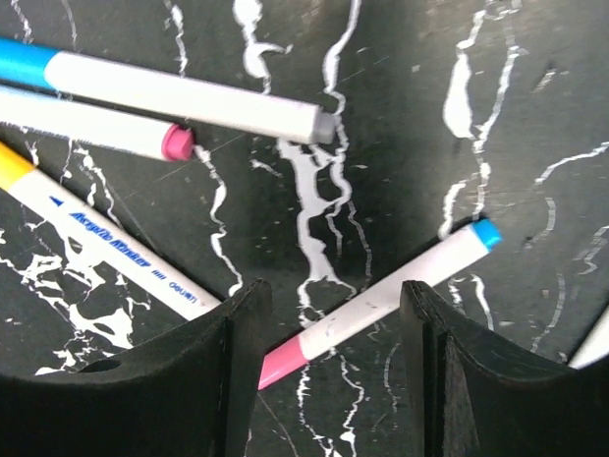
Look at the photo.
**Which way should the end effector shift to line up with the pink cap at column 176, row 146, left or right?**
left

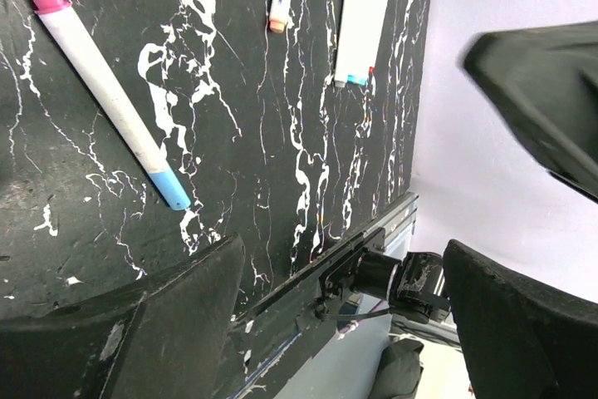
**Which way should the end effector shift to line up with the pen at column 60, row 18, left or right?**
left

